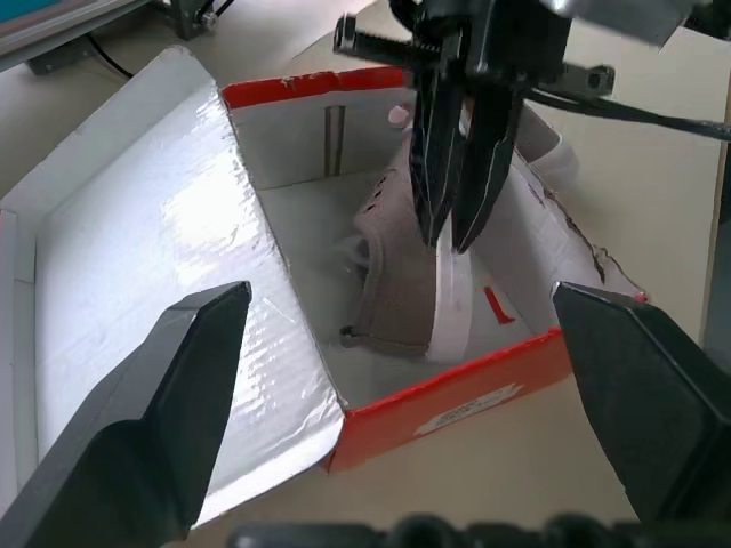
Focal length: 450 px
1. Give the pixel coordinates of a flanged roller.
I can't spot any flanged roller.
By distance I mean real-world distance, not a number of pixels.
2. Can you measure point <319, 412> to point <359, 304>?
12.1 centimeters
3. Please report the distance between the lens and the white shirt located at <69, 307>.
I don't see the white shirt anywhere in the frame.
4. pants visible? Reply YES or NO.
NO
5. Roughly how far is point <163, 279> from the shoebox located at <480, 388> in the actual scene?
14.4 centimeters
